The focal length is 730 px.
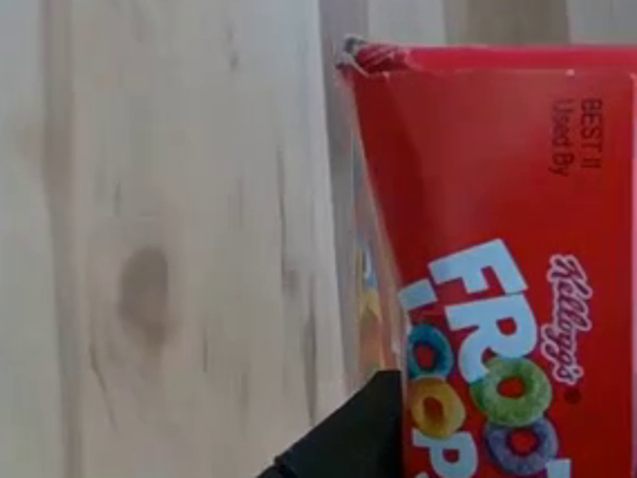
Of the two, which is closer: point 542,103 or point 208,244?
point 542,103

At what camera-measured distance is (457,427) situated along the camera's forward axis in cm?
7.3

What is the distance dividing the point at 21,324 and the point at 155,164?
7.1 centimetres

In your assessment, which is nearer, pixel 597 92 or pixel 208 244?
pixel 597 92

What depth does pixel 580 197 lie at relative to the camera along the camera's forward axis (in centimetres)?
6.9

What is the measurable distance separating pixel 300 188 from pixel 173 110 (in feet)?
0.175

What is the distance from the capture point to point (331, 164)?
257 mm

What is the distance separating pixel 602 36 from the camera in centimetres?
24.9

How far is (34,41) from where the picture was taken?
28.0 centimetres

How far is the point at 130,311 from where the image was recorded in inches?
10.18

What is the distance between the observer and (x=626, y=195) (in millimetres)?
68

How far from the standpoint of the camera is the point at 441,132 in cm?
7.3

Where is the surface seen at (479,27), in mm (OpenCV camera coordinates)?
(58, -75, 256)

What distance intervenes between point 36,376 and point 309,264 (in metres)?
0.099

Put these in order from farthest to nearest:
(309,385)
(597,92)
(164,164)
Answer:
1. (164,164)
2. (309,385)
3. (597,92)

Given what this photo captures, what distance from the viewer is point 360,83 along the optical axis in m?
0.078

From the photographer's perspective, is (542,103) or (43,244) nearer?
(542,103)

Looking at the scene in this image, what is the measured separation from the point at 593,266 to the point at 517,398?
0.050ft

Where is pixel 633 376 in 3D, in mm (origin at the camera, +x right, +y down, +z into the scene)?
(31, 14, 68)

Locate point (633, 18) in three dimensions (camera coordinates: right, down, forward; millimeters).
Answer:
(113, -79, 248)

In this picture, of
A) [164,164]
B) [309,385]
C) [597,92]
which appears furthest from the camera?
[164,164]
